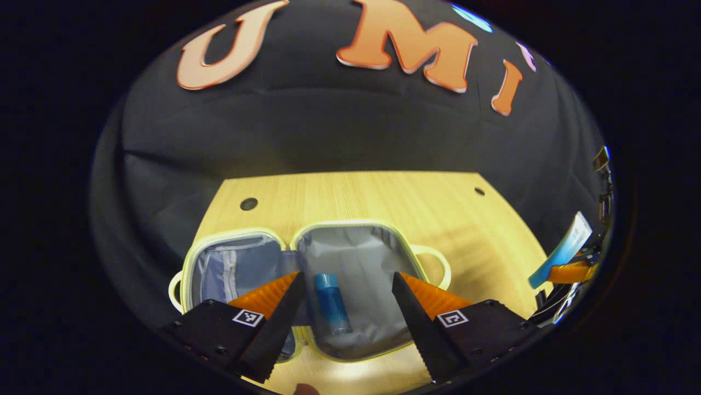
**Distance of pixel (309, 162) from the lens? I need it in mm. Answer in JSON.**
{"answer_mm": 518}

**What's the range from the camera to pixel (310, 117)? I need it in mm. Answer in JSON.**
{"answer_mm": 387}

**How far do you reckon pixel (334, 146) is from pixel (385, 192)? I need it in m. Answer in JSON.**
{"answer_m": 0.225}

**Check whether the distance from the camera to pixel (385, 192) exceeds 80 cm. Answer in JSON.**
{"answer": false}

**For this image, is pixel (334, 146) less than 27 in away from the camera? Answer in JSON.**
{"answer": true}

